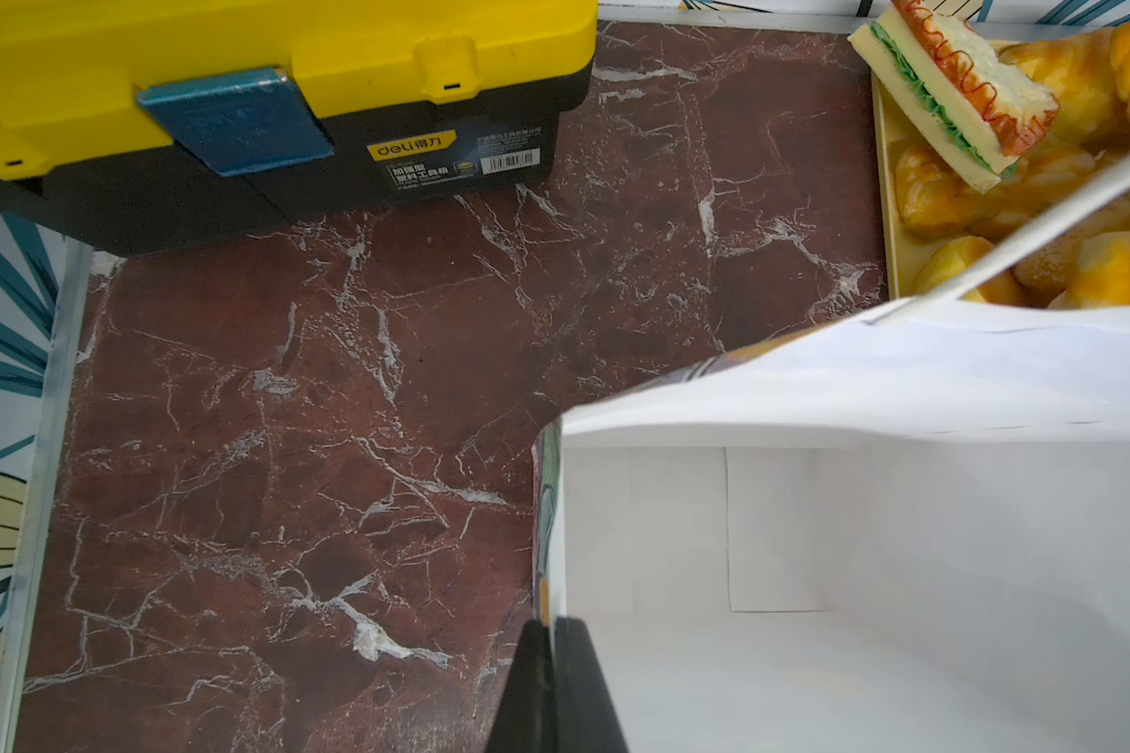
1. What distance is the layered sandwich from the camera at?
0.332m.
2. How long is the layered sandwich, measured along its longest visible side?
0.142m.
